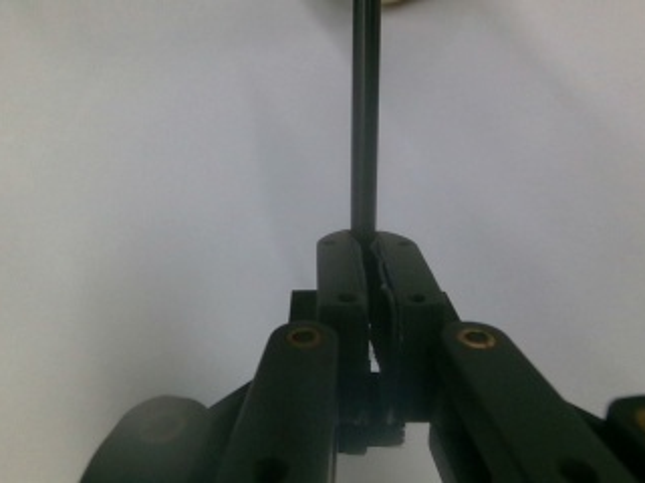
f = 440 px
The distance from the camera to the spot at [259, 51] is 22.1 centimetres.
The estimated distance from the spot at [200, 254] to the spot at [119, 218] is 4.2 centimetres.
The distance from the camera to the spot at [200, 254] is 18.7 centimetres.
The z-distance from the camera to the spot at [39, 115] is 21.7 centimetres.
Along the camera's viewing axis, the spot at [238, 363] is 17.2 centimetres out.
